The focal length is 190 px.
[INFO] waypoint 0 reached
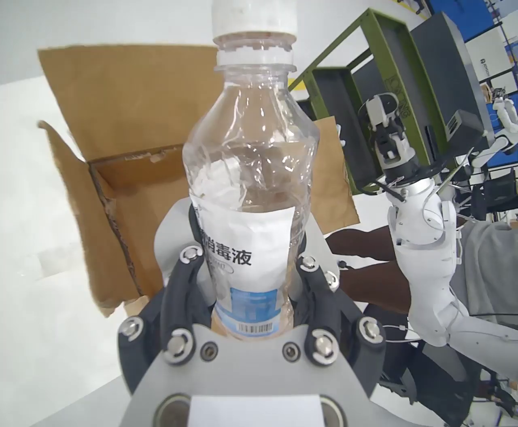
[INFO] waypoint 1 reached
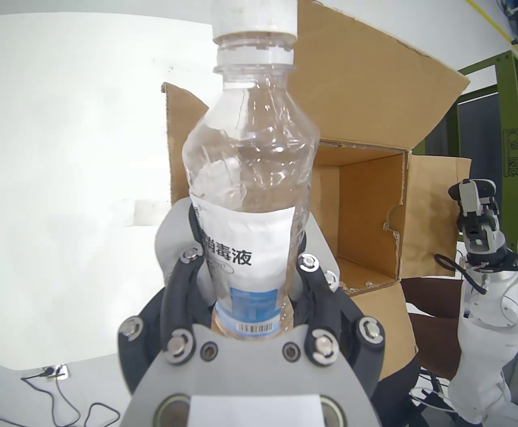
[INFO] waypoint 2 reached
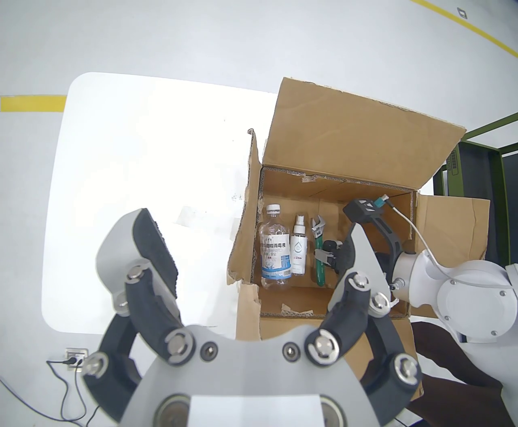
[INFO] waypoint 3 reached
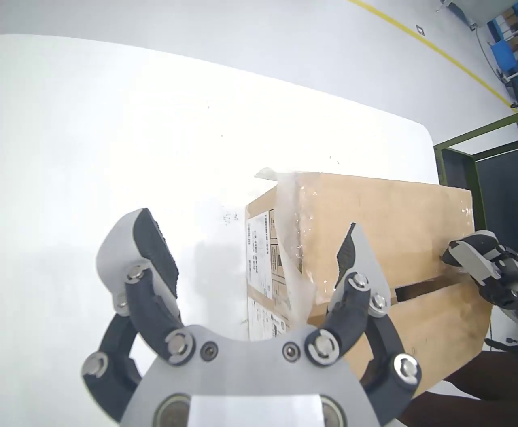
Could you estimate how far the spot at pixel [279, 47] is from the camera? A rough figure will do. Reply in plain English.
That's 46 inches.
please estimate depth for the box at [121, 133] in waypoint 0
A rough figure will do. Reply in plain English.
The camera is 9 inches from the box at [121, 133] in waypoint 0.
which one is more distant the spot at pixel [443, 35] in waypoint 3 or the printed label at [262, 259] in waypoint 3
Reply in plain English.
The spot at pixel [443, 35] in waypoint 3 is the more distant one.
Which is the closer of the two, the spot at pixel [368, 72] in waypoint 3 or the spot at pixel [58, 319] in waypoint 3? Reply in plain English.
That's the spot at pixel [58, 319] in waypoint 3.
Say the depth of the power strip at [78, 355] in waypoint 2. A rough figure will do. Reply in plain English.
34 inches or so.
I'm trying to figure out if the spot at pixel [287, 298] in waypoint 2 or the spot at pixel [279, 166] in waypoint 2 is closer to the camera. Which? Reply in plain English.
The spot at pixel [279, 166] in waypoint 2 is nearer.
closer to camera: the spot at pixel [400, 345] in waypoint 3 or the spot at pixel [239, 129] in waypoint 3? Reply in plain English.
It looks like the spot at pixel [400, 345] in waypoint 3 is nearer.
